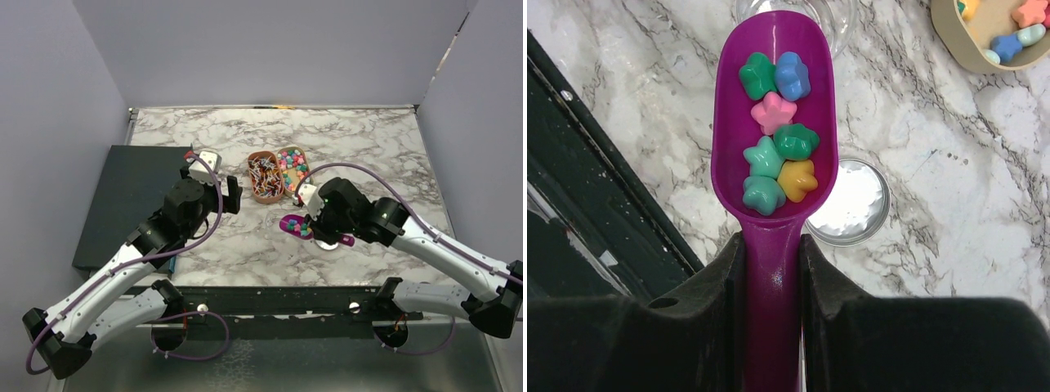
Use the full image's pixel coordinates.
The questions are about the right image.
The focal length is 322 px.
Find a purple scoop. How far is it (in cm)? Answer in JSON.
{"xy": [773, 37], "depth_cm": 17.0}
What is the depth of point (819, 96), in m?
0.162
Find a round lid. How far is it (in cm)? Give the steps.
Pixel: (858, 205)
Opposite edges: (832, 245), (874, 168)
Apparent span = sqrt((874 - 832)^2 + (245 - 168)^2) = 88 px
Actual span: about 8.7 cm
Depth = focal length * actual span / apparent span = 322 * 8.7 / 88 = 31.8 cm
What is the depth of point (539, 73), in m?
0.266
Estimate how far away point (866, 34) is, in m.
0.276
